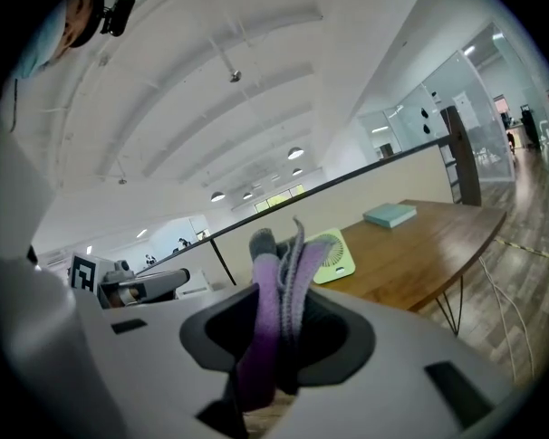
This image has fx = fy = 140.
Q1. Can you see whether the cloth at pixel column 282, row 275 or the point at column 374, row 158 is farther from the camera?
A1. the point at column 374, row 158

Q2. Can you see whether the point at column 368, row 261 or the point at column 341, row 222 is farther from the camera?
A2. the point at column 341, row 222

Q3. Can you see whether the point at column 393, row 297 or the point at column 262, row 194 is farther from the camera?
A3. the point at column 262, row 194

